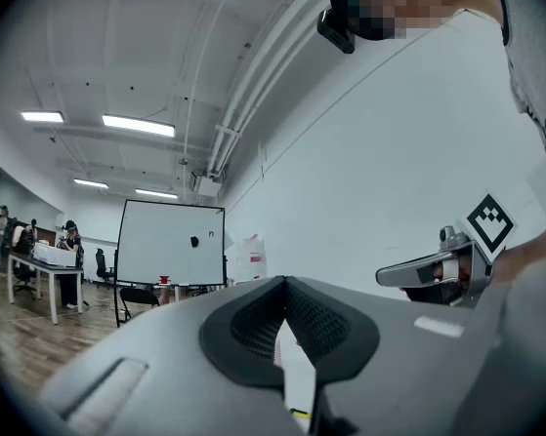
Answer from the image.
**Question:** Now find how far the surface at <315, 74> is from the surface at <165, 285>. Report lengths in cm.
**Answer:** 272.0 cm

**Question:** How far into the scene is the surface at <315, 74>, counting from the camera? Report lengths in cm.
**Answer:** 112.6 cm

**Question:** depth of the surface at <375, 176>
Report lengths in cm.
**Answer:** 66.2 cm

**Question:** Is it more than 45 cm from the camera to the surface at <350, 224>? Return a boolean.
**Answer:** True

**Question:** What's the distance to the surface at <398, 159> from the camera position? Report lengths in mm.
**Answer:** 555 mm

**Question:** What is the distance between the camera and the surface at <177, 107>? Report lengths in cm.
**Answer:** 193.5 cm

